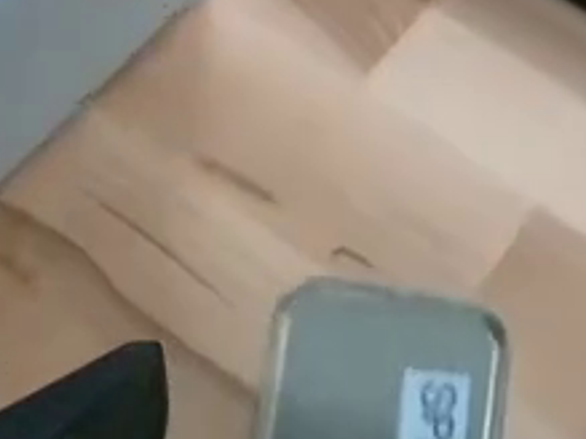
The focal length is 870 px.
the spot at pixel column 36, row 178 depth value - 222 millimeters.
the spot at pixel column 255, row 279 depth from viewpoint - 209 millimeters.
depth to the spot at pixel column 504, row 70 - 221 millimeters.
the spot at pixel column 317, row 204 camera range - 214 millimeters.
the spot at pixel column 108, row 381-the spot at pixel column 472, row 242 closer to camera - The spot at pixel column 108, row 381.
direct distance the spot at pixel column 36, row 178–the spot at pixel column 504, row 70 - 121 millimeters.
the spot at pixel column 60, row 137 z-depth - 225 millimeters.
